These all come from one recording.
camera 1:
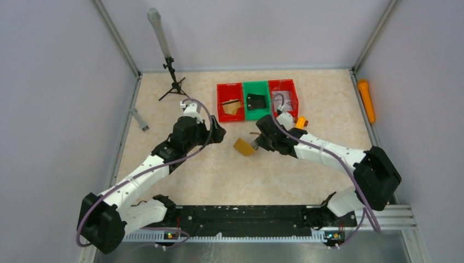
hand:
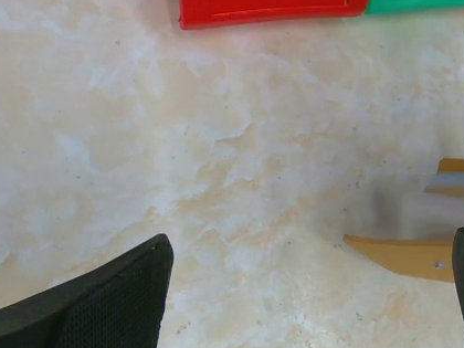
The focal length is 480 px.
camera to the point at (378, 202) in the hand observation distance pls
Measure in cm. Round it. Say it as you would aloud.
Thirty-two centimetres.

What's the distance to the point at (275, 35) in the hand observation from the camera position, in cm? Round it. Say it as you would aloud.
Thirty-two centimetres.

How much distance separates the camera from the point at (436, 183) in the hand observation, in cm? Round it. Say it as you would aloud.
Twenty-eight centimetres.

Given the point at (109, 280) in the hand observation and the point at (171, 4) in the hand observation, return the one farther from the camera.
The point at (171, 4) in the hand observation.

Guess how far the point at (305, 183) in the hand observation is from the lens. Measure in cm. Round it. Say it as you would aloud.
Thirty-one centimetres.

